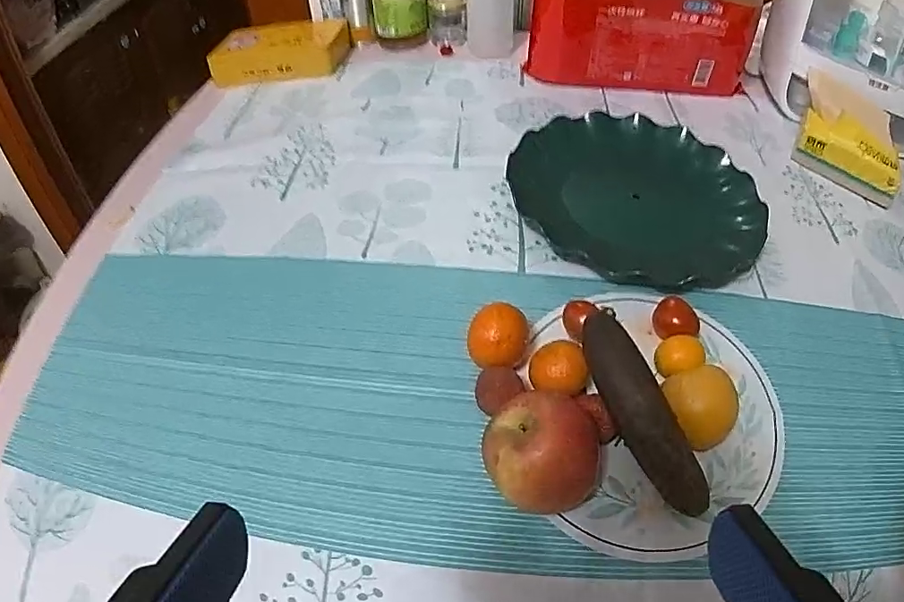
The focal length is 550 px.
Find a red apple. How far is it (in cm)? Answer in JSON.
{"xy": [541, 443], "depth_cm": 28.4}
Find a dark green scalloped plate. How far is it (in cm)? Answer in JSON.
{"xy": [645, 205], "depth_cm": 46.6}
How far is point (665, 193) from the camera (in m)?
0.477
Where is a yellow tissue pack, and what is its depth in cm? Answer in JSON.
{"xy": [844, 140], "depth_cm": 48.1}
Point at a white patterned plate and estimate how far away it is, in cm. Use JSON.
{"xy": [626, 520], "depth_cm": 31.2}
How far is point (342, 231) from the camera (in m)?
0.457
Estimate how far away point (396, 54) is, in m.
0.671
